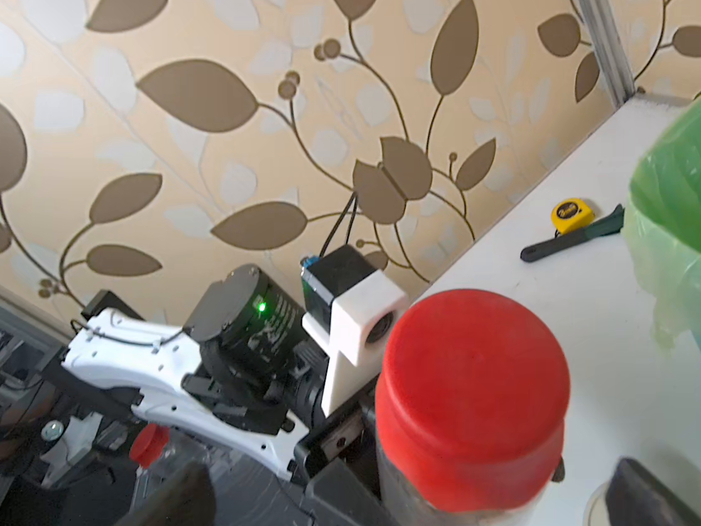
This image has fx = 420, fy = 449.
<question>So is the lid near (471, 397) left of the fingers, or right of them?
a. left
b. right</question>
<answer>b</answer>
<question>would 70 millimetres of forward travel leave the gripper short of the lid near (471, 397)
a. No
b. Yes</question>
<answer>a</answer>
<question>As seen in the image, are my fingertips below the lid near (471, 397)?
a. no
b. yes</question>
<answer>b</answer>
